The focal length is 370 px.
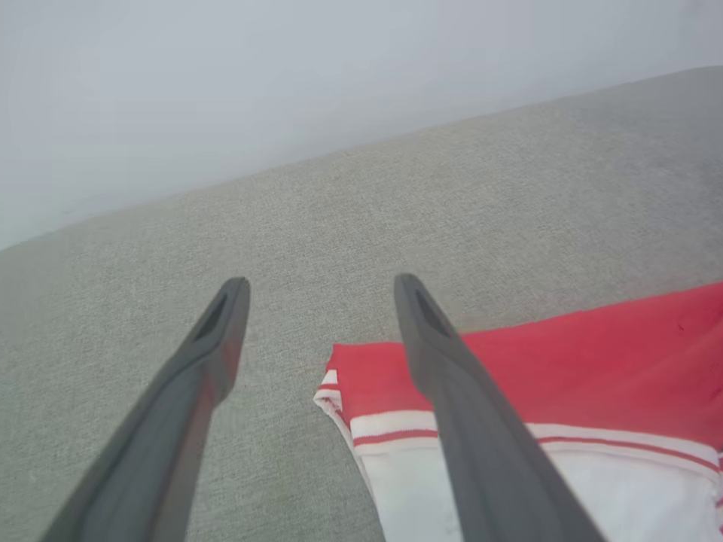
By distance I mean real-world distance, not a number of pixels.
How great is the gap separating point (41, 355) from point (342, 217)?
0.254 metres

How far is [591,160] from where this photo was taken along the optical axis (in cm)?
34.5

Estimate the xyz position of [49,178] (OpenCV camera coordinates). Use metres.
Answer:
(-0.464, -0.138, 0.504)

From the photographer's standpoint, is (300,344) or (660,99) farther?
(660,99)

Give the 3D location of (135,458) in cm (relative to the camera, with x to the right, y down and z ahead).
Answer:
(-3.7, 3.1, 5.8)

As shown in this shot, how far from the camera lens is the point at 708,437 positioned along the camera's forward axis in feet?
0.608

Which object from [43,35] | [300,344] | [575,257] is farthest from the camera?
[43,35]

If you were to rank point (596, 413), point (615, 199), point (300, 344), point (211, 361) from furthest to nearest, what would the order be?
point (615, 199) > point (300, 344) > point (596, 413) > point (211, 361)

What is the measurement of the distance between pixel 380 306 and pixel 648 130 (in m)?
0.347

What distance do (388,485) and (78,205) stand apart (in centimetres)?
62.4

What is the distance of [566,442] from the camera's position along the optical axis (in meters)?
0.192

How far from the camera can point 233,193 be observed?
1.235 ft

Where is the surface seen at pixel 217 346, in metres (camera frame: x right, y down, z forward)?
(-0.032, 0.017, 0.080)

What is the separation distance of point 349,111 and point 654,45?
559 mm

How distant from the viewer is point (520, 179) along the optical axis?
1.095 ft

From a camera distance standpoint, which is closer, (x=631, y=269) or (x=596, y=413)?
(x=596, y=413)

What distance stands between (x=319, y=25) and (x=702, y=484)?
557 millimetres

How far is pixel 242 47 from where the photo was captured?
455 millimetres

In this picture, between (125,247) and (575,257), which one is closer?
(575,257)

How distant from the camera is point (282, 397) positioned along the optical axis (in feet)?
0.721

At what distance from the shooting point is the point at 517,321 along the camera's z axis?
0.789ft

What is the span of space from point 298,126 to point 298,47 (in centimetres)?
11.0

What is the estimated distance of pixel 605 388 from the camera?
0.210 m
